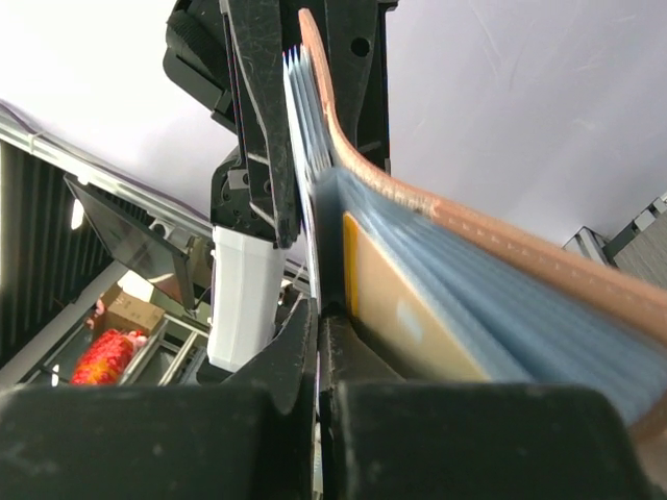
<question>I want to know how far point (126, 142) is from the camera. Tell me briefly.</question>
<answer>71 cm from the camera.</answer>
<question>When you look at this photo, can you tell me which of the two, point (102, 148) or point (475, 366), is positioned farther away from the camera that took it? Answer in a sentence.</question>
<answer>Point (102, 148) is further away.</answer>
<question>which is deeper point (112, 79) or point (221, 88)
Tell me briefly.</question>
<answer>Probably point (112, 79).</answer>
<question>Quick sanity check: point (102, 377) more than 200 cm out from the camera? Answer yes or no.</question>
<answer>yes</answer>
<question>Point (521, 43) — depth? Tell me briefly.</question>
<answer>Estimated at 54 cm.</answer>
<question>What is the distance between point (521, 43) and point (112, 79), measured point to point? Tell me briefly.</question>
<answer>About 56 cm apart.</answer>
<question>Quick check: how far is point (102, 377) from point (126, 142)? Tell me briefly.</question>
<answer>Estimated: 336 cm.</answer>
